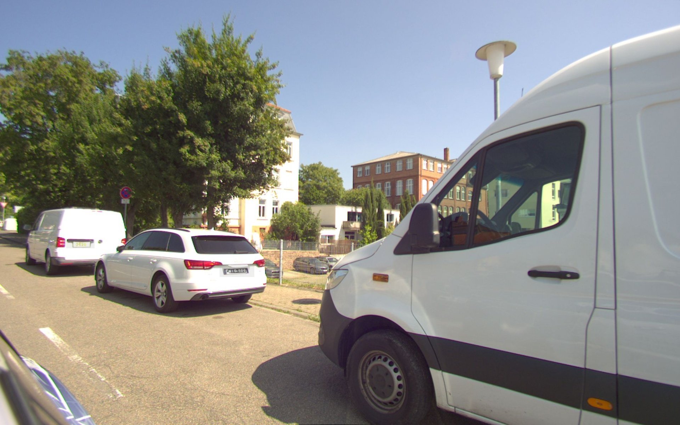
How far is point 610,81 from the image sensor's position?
6.45 feet

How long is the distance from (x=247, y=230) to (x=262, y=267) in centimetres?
3349

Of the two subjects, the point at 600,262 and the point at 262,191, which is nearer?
the point at 600,262

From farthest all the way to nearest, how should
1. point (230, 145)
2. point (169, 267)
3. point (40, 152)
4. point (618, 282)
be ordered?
point (40, 152) → point (230, 145) → point (169, 267) → point (618, 282)

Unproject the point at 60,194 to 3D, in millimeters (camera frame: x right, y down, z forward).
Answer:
(-19277, -1153, 24807)

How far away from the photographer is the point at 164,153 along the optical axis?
511 inches

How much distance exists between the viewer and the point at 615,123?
73.8 inches

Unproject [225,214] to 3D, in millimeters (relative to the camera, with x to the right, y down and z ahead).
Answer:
(-4228, 100, 13673)

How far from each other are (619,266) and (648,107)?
81cm

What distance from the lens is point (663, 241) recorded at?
1.66 m

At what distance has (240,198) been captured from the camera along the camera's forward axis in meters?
12.9

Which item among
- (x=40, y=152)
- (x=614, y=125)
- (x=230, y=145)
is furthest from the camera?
(x=40, y=152)

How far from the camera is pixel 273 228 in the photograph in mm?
41716

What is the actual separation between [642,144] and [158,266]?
6.47 metres

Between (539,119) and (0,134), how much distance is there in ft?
107

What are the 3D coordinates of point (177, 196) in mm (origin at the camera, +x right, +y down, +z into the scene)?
(-5932, -540, 13323)

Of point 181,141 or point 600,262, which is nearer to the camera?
point 600,262

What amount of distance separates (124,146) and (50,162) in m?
15.3

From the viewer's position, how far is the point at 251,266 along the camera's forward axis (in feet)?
20.8

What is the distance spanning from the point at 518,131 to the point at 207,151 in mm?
11919

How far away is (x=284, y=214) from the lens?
42.9 m

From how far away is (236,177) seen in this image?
13.2 m

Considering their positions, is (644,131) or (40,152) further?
(40,152)
